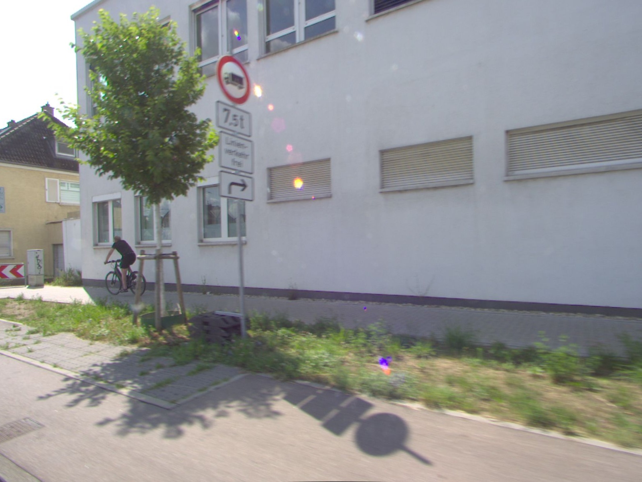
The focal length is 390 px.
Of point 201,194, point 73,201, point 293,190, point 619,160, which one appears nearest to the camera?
point 619,160

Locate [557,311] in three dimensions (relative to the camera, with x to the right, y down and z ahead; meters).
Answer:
(4.11, 1.18, 6.67)

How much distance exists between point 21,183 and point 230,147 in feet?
74.8

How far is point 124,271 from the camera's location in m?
12.0

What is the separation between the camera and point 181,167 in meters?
6.60

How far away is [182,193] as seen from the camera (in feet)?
22.9

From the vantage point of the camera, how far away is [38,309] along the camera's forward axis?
31.9 feet

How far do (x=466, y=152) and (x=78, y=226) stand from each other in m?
16.4

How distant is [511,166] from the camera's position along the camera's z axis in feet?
23.7

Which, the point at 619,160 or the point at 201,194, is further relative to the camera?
the point at 201,194

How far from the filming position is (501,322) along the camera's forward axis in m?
6.24

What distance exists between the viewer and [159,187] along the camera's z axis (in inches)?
258

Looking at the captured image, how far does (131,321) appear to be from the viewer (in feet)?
24.0

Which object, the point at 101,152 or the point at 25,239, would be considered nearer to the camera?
the point at 101,152

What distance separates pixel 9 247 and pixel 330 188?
20.8 m

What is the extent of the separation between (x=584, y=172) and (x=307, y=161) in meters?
5.77

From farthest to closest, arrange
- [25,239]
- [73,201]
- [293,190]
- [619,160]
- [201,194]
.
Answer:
[73,201] > [25,239] > [201,194] > [293,190] > [619,160]

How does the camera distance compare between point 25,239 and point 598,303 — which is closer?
point 598,303

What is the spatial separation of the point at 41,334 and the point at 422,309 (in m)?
6.81

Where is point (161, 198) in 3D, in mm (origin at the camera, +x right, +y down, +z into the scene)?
(-2579, -659, 6516)

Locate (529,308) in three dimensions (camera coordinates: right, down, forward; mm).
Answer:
(3758, 1168, 6939)

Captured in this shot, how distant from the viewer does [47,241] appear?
75.3 ft

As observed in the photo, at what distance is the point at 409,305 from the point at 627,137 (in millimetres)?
4662
